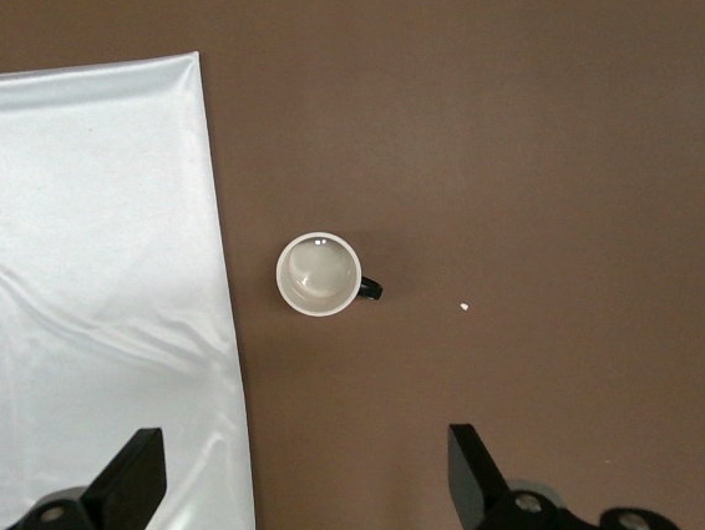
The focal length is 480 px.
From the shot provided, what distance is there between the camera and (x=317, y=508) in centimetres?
66.2

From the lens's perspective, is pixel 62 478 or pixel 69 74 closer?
pixel 69 74

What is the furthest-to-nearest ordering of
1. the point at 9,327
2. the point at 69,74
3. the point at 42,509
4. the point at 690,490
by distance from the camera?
the point at 690,490
the point at 9,327
the point at 69,74
the point at 42,509

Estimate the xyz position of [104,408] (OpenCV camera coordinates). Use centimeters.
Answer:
(-33.3, 19.2, 63.6)

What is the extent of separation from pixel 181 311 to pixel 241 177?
0.190 metres

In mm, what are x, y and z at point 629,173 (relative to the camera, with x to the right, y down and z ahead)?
(352, -116, 617)

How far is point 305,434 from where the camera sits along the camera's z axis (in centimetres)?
64.9

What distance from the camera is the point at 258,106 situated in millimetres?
594

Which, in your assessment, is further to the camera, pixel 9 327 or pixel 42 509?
pixel 9 327

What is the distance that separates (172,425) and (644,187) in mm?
690

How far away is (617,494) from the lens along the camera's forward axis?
0.671 meters

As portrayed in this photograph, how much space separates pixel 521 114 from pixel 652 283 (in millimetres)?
280

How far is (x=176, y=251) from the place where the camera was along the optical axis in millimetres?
612

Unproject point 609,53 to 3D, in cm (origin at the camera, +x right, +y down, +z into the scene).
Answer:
(31.9, -26.3, 59.7)

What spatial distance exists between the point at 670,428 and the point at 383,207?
1.612 ft

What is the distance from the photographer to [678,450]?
66.5cm

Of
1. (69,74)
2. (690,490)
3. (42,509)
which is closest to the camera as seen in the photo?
(42,509)

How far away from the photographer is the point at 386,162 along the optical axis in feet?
1.992

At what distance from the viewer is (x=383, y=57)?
1.939 feet

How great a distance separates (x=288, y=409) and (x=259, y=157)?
332 mm

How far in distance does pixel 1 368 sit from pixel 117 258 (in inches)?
8.63

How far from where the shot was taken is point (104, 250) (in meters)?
0.610

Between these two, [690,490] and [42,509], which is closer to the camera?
[42,509]
